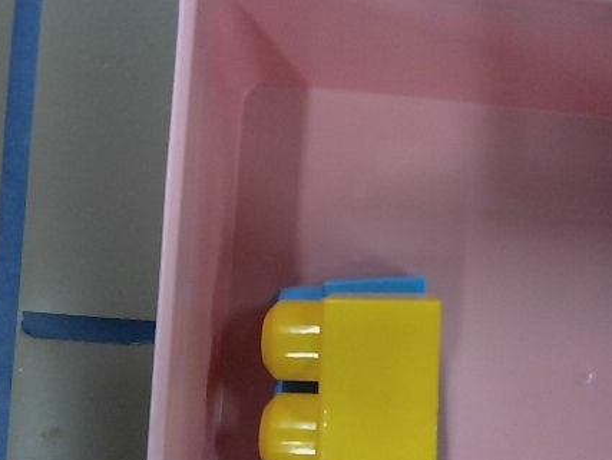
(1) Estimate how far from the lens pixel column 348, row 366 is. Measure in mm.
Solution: About 213mm
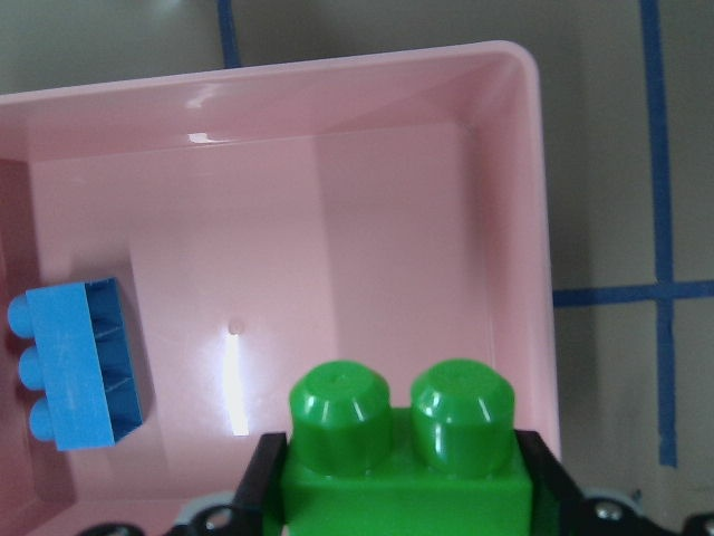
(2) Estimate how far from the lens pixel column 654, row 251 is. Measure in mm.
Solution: About 291mm
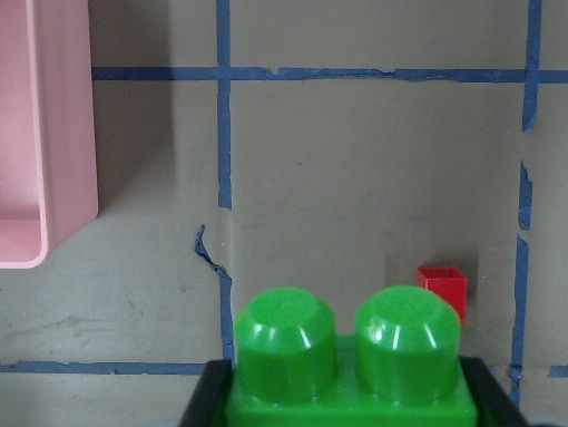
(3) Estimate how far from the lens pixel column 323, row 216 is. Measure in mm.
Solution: About 411mm
